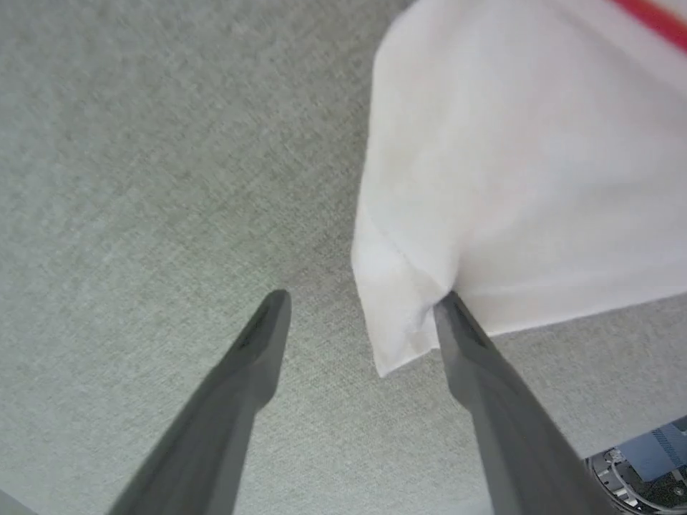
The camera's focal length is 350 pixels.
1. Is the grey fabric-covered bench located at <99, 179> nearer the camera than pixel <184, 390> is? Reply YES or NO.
YES
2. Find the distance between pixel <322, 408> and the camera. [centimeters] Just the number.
13.3
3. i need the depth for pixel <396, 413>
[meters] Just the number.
0.130
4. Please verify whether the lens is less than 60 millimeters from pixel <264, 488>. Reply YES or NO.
NO
